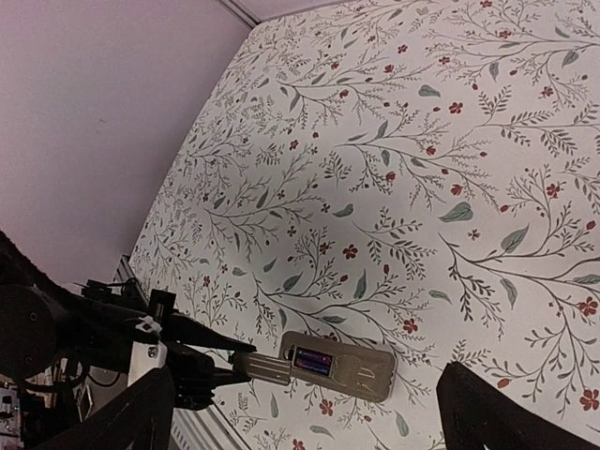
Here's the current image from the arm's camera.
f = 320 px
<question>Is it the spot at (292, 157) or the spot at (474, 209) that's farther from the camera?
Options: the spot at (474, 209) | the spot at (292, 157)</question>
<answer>the spot at (292, 157)</answer>
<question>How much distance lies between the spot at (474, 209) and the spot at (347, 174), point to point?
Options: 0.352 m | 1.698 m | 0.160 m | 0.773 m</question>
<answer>0.160 m</answer>
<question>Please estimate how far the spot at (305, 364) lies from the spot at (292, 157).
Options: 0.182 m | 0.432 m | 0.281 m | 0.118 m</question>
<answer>0.281 m</answer>
